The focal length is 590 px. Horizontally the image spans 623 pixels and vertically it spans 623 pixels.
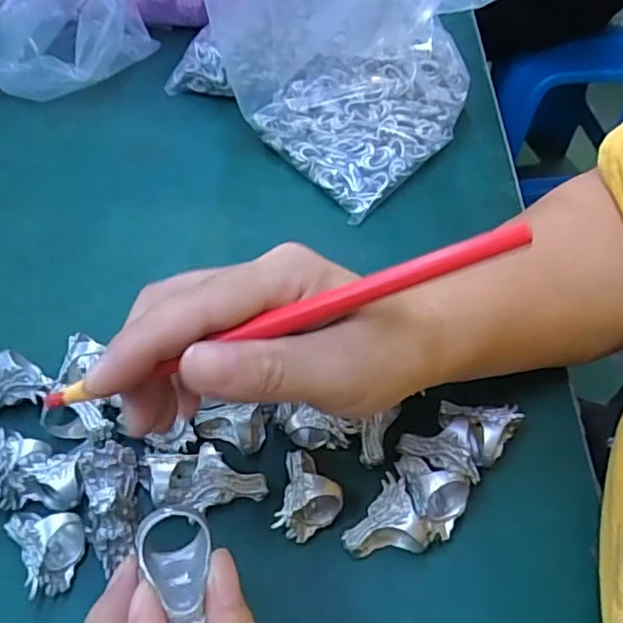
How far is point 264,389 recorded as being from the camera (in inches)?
7.28

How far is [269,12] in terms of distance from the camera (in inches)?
17.28

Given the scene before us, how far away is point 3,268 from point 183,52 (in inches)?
8.81

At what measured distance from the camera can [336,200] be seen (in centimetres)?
39.9

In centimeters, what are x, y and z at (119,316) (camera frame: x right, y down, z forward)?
(-11.4, 0.3, 34.8)

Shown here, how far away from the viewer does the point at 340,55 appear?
44.3 centimetres

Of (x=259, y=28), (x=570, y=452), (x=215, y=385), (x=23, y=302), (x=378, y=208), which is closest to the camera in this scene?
(x=215, y=385)

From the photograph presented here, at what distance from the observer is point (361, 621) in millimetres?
259

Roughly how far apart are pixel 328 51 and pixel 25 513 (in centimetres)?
36.4

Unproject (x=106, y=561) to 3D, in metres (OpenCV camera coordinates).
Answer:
(-0.091, 0.111, 0.260)

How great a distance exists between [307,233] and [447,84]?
0.541 ft

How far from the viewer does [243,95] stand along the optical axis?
450 mm

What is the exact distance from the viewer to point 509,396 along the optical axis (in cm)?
30.9

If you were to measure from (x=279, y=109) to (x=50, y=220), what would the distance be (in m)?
0.179

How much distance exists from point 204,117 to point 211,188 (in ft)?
0.273

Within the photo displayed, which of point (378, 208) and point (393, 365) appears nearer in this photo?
point (393, 365)

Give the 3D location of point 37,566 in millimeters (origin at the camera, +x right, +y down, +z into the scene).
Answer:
(-117, 109, 251)

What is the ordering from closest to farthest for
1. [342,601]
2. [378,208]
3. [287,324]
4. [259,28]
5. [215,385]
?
[215,385]
[287,324]
[342,601]
[378,208]
[259,28]

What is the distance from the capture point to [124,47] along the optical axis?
1.616 ft

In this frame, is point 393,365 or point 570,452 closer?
point 393,365

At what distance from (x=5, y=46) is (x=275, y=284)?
405 millimetres

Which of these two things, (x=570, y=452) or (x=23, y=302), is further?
(x=23, y=302)

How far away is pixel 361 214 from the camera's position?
390mm
